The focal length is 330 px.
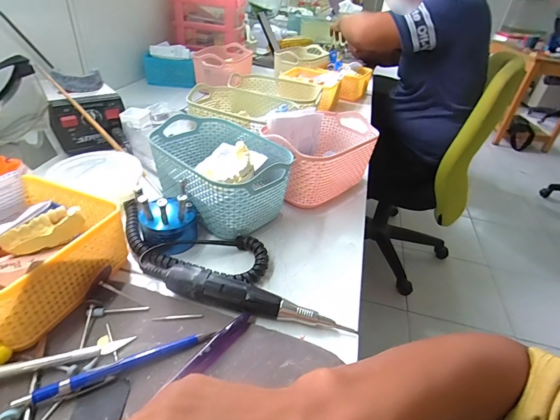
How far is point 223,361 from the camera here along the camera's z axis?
264 mm

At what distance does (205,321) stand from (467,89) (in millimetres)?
1240

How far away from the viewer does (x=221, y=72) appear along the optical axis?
763 mm

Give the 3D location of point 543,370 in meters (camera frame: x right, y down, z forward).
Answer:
(0.200, 0.123, 0.251)

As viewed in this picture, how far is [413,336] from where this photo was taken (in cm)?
135.2

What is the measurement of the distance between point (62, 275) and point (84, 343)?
0.057 meters

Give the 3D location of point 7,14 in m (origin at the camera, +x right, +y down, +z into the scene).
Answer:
(-0.475, -0.342, 0.576)

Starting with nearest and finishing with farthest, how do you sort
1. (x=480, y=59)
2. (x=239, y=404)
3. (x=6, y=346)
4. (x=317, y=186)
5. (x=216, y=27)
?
(x=239, y=404), (x=6, y=346), (x=317, y=186), (x=216, y=27), (x=480, y=59)

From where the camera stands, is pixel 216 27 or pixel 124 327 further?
pixel 216 27

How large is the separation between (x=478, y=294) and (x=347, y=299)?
1.464 metres

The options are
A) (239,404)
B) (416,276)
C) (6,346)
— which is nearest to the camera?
(239,404)

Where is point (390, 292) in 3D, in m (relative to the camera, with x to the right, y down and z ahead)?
(0.472, 0.353, 1.414)

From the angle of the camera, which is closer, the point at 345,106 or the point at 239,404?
the point at 239,404

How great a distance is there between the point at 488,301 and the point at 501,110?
87.1 centimetres

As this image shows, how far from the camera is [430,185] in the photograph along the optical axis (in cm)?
121.9

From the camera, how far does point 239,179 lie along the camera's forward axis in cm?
38.0

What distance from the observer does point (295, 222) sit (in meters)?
0.425

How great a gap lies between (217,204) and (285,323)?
0.455 ft

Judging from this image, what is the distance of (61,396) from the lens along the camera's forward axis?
0.224m

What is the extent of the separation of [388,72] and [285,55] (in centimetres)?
67.5

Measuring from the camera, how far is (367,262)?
149.2cm

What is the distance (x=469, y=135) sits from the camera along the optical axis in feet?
3.411

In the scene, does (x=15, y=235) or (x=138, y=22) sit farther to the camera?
(x=138, y=22)
